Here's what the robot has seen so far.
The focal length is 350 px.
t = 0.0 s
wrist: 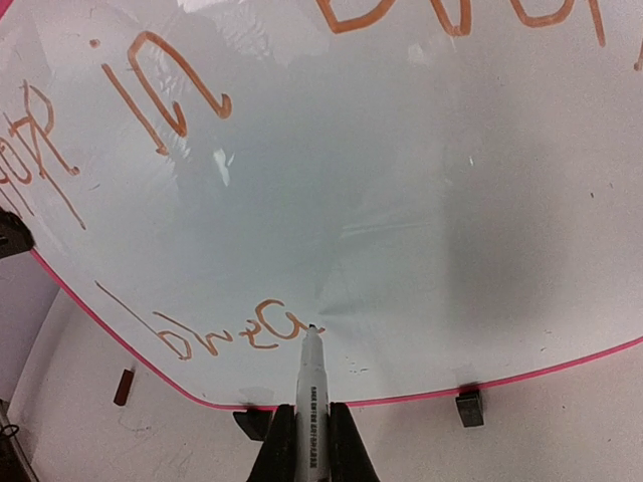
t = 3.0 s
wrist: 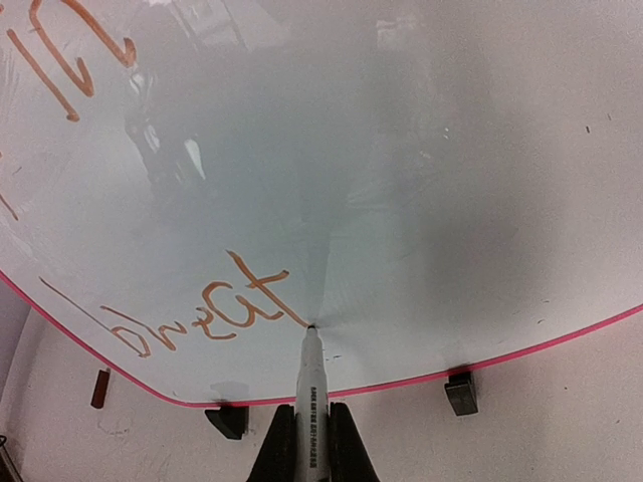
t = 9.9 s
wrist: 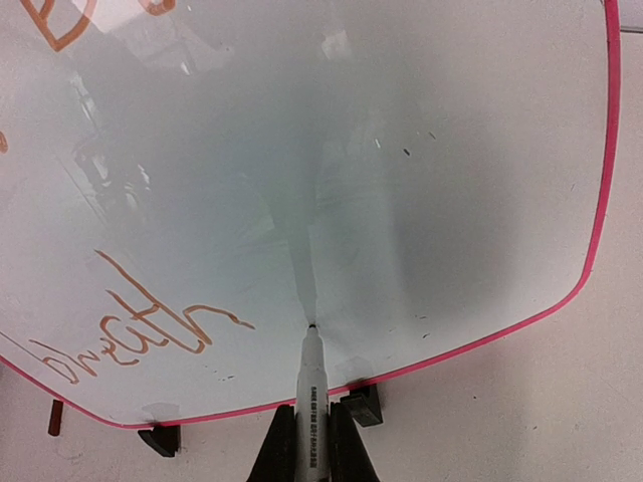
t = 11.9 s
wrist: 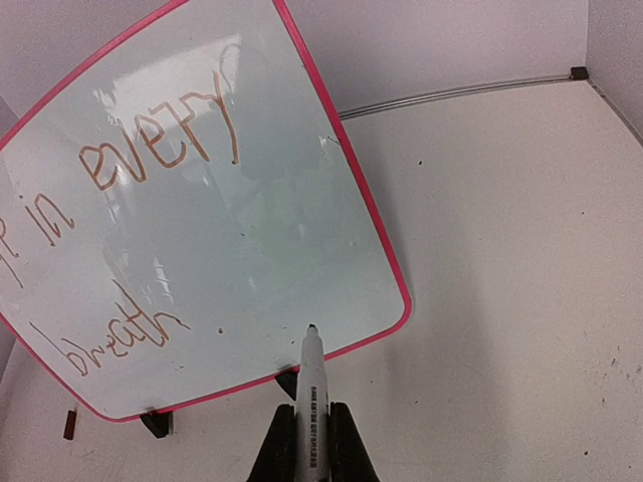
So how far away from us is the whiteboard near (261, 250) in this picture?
21.0 centimetres
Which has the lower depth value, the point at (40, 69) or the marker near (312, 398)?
the marker near (312, 398)
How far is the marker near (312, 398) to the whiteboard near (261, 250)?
12.7 centimetres
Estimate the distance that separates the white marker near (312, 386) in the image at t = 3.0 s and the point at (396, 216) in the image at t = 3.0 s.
5.8 centimetres
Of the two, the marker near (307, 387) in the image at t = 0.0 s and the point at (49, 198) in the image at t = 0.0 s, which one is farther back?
the point at (49, 198) in the image at t = 0.0 s
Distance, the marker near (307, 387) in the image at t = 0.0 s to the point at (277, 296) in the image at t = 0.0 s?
5.1 centimetres
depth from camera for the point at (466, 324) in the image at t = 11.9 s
26.5 centimetres
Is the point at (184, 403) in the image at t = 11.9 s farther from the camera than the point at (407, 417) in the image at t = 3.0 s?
yes
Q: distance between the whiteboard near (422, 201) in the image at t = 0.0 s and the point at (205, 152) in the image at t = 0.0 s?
7.1 centimetres
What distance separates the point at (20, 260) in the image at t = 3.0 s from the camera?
12.5 centimetres
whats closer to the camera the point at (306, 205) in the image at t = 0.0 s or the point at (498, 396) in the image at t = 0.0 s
the point at (306, 205) in the image at t = 0.0 s
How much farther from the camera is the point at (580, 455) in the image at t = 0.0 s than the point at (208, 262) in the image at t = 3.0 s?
2.3 centimetres
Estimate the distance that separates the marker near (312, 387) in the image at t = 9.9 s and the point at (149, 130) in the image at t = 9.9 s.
8.8 centimetres
